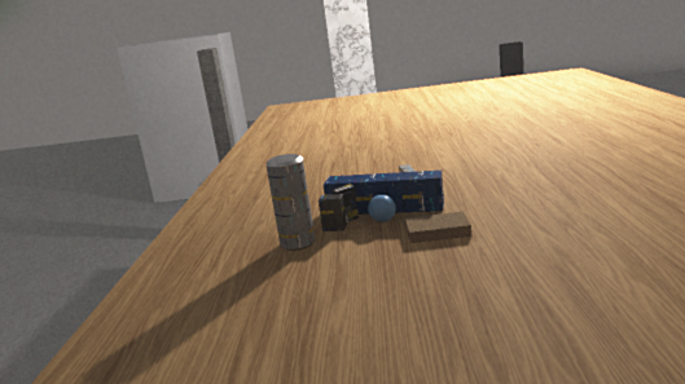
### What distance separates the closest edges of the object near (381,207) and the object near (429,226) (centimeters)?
around 2.8 centimetres

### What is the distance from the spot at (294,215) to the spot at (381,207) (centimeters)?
around 13.8 centimetres

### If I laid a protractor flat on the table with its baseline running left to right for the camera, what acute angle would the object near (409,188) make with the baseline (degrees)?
around 13°

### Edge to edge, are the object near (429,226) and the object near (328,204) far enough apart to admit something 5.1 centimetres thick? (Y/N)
Y

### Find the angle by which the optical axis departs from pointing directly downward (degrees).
around 71°

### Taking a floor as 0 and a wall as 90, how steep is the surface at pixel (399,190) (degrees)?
around 90°

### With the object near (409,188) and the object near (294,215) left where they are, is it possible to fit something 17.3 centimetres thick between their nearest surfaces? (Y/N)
N

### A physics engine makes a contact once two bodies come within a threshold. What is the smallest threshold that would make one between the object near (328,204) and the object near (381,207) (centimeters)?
around 3.7 centimetres

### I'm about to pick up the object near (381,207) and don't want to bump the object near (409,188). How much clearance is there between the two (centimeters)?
around 1.0 centimetres

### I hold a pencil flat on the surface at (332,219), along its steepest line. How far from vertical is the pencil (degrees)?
around 0°

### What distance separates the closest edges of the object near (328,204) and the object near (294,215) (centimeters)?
around 2.3 centimetres

